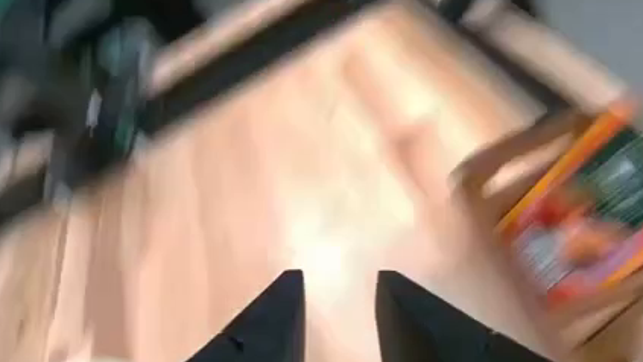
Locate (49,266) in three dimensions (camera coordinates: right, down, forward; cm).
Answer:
(-26.6, 8.4, 46.5)

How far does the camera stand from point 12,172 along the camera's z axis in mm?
603

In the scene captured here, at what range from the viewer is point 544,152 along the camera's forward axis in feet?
0.835

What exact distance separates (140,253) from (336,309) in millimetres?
206

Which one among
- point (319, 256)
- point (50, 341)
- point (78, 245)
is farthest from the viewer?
point (78, 245)

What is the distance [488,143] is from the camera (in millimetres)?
335

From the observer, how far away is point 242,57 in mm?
554

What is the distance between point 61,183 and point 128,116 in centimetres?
10.6

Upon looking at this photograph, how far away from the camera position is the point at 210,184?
441mm

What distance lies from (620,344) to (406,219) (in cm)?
14.6

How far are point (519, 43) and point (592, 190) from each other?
0.581ft

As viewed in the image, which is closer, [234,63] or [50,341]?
[50,341]

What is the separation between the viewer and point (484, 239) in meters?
0.247

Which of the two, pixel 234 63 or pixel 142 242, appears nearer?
pixel 142 242

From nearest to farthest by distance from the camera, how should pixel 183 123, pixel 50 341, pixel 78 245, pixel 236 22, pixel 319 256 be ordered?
pixel 319 256, pixel 50 341, pixel 78 245, pixel 183 123, pixel 236 22

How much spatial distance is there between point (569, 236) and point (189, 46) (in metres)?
0.551

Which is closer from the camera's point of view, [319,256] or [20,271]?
[319,256]

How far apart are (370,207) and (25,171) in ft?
1.551

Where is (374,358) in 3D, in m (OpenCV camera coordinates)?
(0.029, 0.097, 0.267)

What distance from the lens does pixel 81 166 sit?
0.534 m

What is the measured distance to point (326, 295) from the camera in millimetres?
308

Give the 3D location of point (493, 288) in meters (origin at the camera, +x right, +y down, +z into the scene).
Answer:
(0.091, 0.058, 0.265)

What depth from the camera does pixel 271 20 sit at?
0.579 meters
